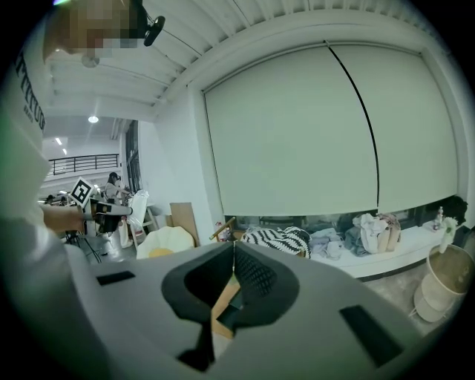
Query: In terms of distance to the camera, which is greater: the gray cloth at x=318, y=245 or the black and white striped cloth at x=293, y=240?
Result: the gray cloth
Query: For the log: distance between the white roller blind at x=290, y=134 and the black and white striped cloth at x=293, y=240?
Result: about 92.0 centimetres
